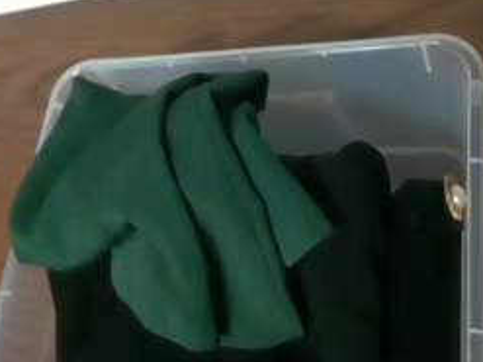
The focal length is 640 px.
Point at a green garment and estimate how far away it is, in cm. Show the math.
Position in the image: (157, 186)
Endpoints: (164, 87), (175, 341)
Apparent size = sqrt((175 - 164)^2 + (341 - 87)^2) = 254 px
Actual size ≈ 13.7 cm
Distance from the camera = focal length * actual size / apparent size = 640 * 13.7 / 254 = 34.5 cm
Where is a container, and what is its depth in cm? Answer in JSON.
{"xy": [388, 92], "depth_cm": 39.5}
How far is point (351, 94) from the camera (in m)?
0.40
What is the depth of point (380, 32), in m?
0.51
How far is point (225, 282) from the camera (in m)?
0.31
